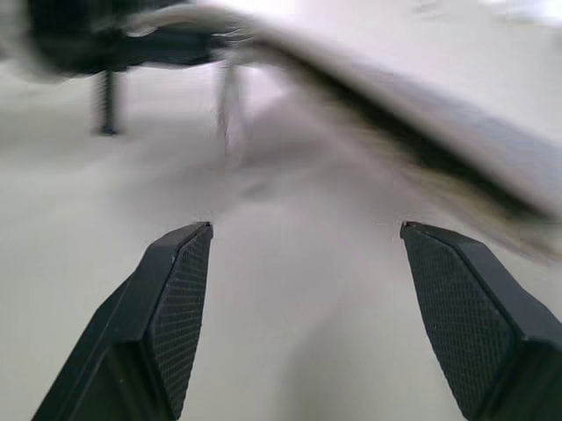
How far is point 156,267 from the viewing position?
0.230 ft

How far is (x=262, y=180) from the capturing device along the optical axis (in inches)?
8.83

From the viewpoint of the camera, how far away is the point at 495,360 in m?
0.06

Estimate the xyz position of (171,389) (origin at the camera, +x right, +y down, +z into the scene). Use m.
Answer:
(-0.020, 0.034, 0.064)

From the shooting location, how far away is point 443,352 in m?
0.08

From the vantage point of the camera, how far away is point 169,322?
65 millimetres

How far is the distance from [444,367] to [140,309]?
0.216ft

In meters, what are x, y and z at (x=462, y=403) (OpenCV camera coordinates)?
(0.037, 0.039, 0.069)

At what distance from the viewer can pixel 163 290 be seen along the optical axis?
0.07m

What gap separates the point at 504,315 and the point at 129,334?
0.07 metres

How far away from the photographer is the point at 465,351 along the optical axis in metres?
0.07

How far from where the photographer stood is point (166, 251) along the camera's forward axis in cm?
7.5

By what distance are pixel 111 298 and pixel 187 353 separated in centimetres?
2.0

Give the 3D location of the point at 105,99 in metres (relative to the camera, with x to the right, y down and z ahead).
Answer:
(-0.101, -0.066, 0.204)

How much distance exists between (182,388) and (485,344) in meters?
0.06

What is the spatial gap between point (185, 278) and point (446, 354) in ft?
0.19

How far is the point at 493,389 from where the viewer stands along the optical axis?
60 mm
